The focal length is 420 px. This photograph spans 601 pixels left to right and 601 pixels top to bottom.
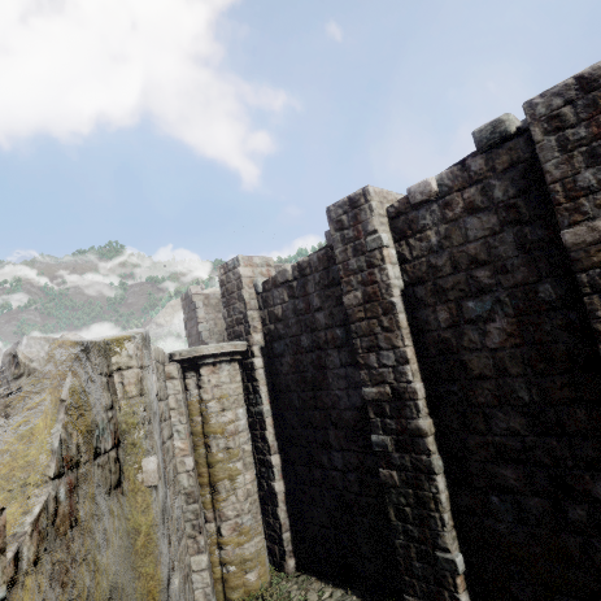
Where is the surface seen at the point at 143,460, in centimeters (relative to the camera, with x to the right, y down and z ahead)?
(-192, 195, 506)

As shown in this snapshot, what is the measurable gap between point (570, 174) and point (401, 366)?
412 centimetres

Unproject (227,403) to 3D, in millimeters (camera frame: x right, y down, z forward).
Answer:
(-1910, 2698, 10867)

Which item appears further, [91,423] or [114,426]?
[114,426]

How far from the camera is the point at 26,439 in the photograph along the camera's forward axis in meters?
3.05

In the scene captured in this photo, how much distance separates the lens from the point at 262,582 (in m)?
10.4

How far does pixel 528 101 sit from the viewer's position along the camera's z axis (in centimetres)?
618

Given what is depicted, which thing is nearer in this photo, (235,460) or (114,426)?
(114,426)

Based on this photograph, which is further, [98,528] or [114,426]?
[114,426]

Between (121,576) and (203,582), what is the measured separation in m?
6.12

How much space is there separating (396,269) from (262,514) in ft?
25.6

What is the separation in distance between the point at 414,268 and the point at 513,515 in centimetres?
458

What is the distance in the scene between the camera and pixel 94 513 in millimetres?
3649

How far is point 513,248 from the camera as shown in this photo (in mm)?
6755

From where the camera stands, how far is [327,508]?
10.1 m

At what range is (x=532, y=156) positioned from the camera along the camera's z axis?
21.4ft

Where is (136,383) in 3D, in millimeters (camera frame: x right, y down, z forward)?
(-2057, 1049, 5218)

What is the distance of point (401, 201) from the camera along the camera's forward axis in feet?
27.3

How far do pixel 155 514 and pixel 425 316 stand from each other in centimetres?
559

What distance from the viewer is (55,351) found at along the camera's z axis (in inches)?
145

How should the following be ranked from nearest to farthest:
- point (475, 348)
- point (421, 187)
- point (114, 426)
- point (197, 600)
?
point (114, 426) → point (475, 348) → point (421, 187) → point (197, 600)

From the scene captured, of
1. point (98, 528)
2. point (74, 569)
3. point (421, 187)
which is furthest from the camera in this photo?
point (421, 187)

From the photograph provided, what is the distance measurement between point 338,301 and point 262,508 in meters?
6.25
